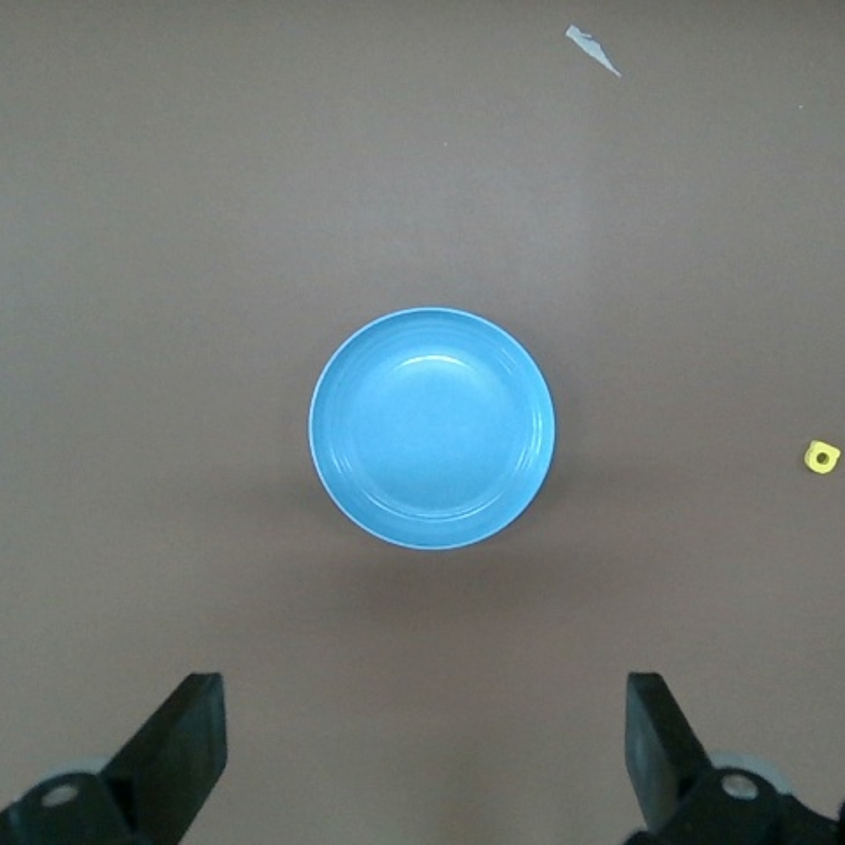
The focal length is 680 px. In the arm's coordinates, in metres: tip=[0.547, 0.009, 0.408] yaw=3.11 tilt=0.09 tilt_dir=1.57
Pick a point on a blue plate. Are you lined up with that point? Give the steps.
Blue plate: pixel (432, 418)
Spot straight below the gripper: (456, 420)
Gap right in the picture ≈ -0.020 m
Gap up in the picture ≈ 0.001 m
Picture right, in the arm's axes = (cos(yaw), sin(yaw)) = (cos(3.11), sin(3.11)) = (-1.000, 0.032)
Picture up, in the arm's axes = (-sin(yaw), cos(yaw)) = (-0.032, -1.000)
Move = gap right · picture right + gap up · picture up = -0.020 · (-1.000, 0.032) + 0.001 · (-0.032, -1.000) = (0.020, -0.002) m
New position = tip + move = (0.547, 0.009) + (0.020, -0.002) = (0.567, 0.007) m
Distance to move = √(0.020² + (-0.002)²) = 0.02010 m
Lined up (within 0.02 m)? 0.02010 ≥ 0.02, so no
